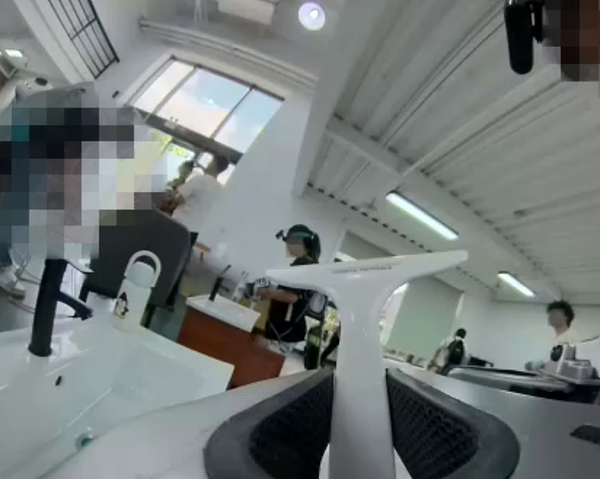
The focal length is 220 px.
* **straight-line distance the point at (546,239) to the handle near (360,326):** 3.77 m
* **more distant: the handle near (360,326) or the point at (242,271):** The point at (242,271)
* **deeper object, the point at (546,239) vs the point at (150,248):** The point at (546,239)
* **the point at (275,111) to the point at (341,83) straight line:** 3.14 m
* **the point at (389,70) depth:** 1.52 m
